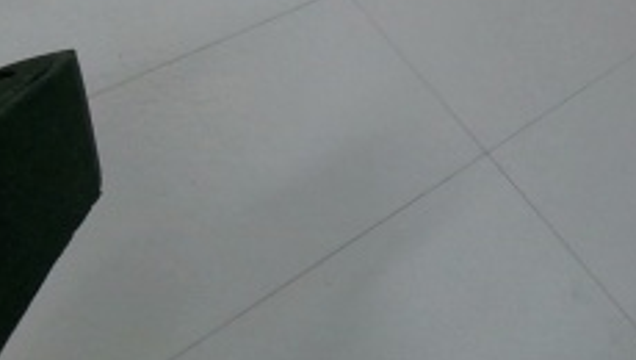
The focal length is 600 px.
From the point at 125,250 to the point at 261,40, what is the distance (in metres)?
0.09

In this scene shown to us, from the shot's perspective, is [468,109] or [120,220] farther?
[468,109]

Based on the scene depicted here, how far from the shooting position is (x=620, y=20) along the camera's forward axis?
261mm

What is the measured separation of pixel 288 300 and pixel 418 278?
0.04 metres

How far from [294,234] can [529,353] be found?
84 mm

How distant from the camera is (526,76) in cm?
24.0

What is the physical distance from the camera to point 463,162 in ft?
0.72

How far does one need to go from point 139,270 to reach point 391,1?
0.483 ft

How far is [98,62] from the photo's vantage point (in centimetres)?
22.1

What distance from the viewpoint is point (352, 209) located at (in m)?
0.21

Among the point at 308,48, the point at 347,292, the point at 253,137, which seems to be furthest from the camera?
the point at 308,48

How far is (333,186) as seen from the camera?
20.9 centimetres

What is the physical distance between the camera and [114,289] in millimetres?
186

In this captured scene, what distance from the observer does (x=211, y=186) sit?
0.20 meters

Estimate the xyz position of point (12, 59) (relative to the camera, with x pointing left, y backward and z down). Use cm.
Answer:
(10.9, -21.7, -4.3)

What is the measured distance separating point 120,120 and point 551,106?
16.4 centimetres

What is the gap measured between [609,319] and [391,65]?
12.0 cm

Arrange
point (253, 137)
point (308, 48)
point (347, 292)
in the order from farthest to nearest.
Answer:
point (308, 48)
point (253, 137)
point (347, 292)

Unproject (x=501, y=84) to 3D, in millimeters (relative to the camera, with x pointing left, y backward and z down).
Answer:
(-75, -237, -39)

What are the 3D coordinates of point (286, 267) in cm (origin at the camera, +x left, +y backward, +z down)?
(1.0, -19.5, 2.7)

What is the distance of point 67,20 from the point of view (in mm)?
228

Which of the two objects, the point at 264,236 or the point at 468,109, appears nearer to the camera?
the point at 264,236

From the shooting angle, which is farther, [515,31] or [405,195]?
[515,31]
